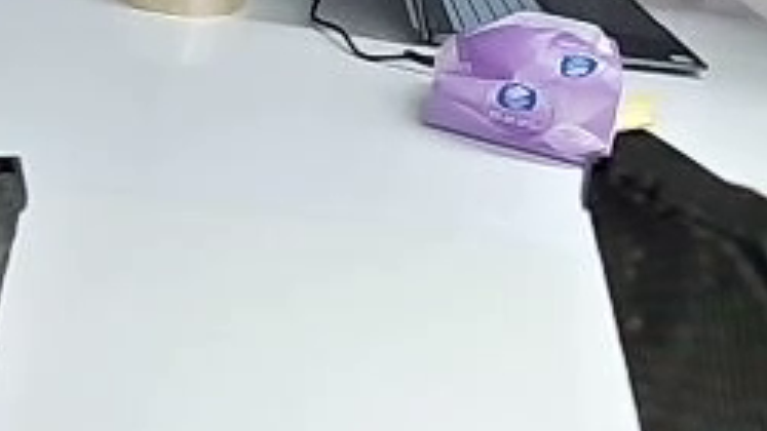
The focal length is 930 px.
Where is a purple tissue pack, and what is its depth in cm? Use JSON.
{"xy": [528, 84], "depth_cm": 57.0}
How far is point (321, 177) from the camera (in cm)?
52.8
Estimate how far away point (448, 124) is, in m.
0.602
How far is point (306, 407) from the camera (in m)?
0.354
